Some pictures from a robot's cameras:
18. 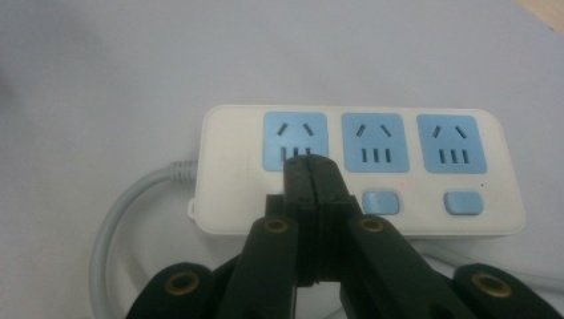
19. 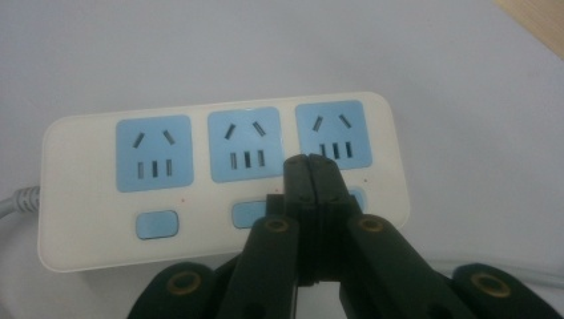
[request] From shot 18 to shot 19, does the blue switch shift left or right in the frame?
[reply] left
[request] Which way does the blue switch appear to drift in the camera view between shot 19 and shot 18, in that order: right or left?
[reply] right
